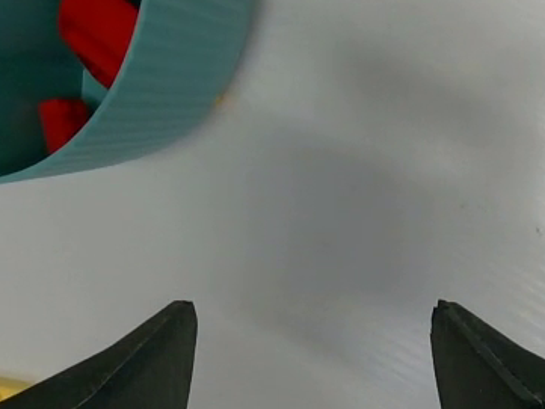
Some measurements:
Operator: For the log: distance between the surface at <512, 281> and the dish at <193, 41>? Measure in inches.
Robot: roughly 6.0 inches
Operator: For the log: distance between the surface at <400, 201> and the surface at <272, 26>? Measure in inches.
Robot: roughly 3.6 inches
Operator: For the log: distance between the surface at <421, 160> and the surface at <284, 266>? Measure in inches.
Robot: roughly 3.1 inches
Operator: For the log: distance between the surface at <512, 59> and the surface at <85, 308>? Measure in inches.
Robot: roughly 9.3 inches
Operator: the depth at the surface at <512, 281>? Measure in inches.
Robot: roughly 9.2 inches
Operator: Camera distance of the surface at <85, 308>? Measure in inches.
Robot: roughly 12.3 inches
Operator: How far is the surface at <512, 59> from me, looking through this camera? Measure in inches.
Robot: roughly 8.8 inches
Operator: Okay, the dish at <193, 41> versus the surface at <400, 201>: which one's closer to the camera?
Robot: the dish at <193, 41>
